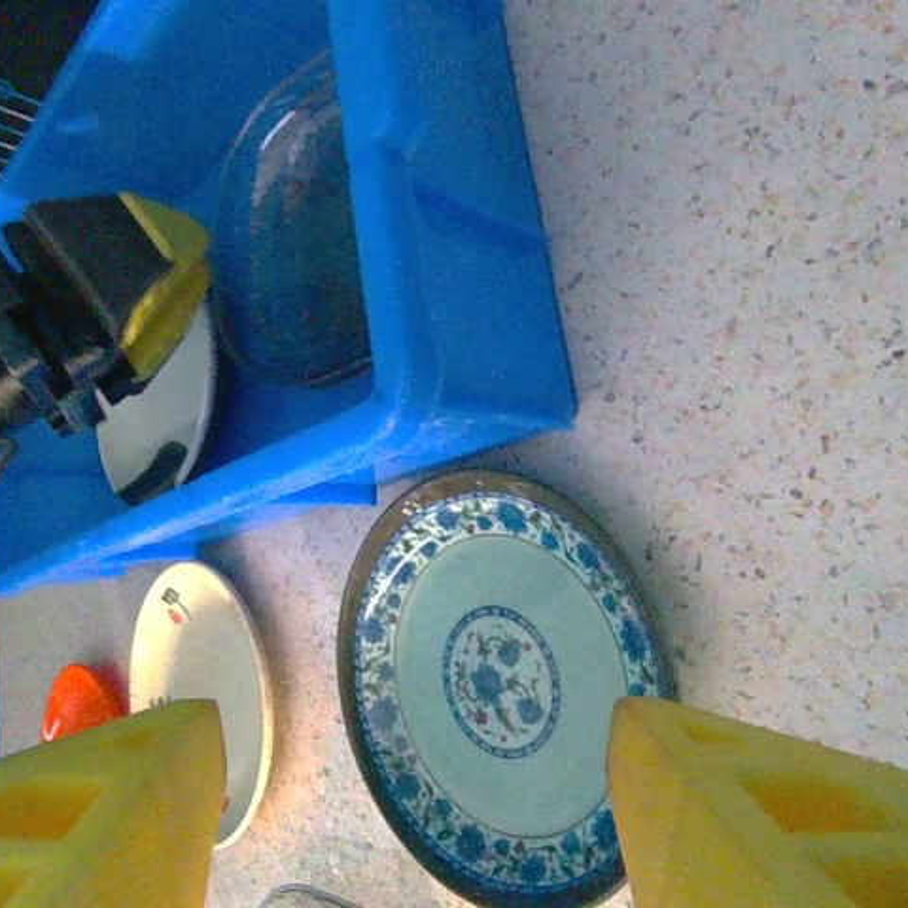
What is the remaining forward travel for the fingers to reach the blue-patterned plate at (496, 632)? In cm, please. 14.6 cm
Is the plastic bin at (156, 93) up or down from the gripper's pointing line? Up
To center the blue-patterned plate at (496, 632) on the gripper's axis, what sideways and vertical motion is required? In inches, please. Right 1.2 in, down 4.0 in
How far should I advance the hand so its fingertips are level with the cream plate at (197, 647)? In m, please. 0.267 m
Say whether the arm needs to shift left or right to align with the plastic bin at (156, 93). Left
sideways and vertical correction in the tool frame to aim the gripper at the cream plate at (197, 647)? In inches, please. Left 4.8 in, down 8.4 in
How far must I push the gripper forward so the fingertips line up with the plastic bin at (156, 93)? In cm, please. 34.3 cm
